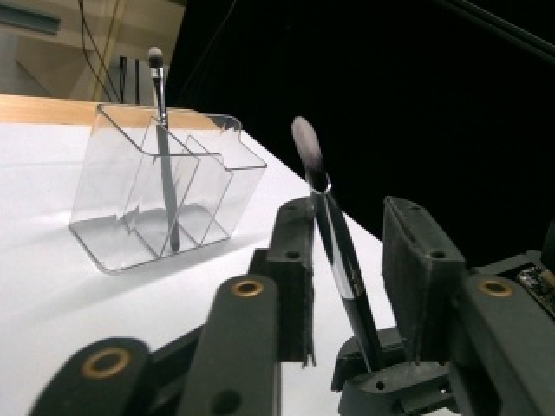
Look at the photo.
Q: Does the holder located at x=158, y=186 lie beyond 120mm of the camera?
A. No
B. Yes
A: B.
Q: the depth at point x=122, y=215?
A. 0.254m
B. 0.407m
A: A.
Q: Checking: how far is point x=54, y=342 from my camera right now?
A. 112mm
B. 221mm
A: B.
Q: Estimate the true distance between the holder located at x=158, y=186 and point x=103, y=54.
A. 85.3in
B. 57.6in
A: B.
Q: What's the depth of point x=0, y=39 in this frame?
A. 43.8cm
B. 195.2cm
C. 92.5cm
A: B.
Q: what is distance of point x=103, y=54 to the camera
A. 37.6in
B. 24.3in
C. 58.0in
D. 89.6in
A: C.
